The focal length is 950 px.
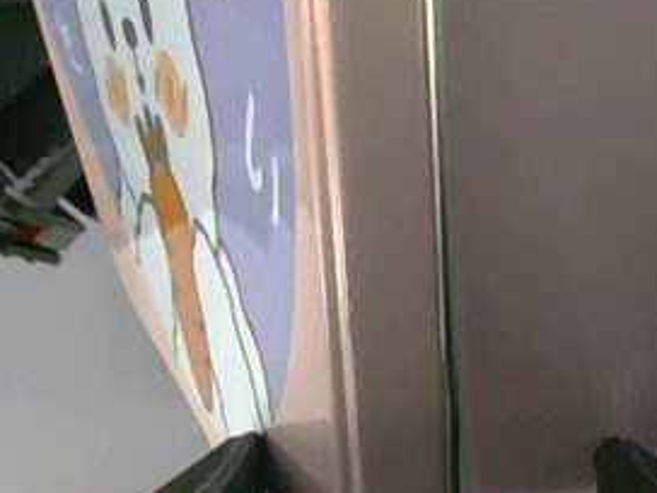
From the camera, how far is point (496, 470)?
0.125m

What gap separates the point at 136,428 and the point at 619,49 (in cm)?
57.1

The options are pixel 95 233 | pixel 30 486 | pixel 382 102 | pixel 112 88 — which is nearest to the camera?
pixel 382 102

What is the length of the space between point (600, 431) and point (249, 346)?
0.174 feet

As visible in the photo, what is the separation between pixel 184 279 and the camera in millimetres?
177

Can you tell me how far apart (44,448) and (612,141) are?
56.2 centimetres

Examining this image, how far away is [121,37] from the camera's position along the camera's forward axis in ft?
0.560

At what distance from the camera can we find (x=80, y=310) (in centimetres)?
57.8

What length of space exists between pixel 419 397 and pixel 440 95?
0.036 m

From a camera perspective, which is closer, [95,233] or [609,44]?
[609,44]

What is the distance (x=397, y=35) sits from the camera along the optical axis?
0.325 feet

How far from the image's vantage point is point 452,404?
0.117 m

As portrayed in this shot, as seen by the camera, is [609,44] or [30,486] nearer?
[609,44]

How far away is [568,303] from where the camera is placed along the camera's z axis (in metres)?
0.123

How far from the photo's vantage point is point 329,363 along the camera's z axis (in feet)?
0.365

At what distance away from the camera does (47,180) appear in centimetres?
28.0

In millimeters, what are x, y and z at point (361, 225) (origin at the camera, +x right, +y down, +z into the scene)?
(4, -2, 104)

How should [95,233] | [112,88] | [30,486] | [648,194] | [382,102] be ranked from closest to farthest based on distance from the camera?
[382,102], [648,194], [112,88], [95,233], [30,486]

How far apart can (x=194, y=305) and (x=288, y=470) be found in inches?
1.86

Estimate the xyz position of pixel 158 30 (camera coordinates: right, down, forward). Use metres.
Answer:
(-0.025, -0.032, 0.148)

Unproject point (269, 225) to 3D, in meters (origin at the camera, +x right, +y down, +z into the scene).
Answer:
(-0.007, -0.002, 0.122)

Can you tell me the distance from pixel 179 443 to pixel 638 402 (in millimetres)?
561
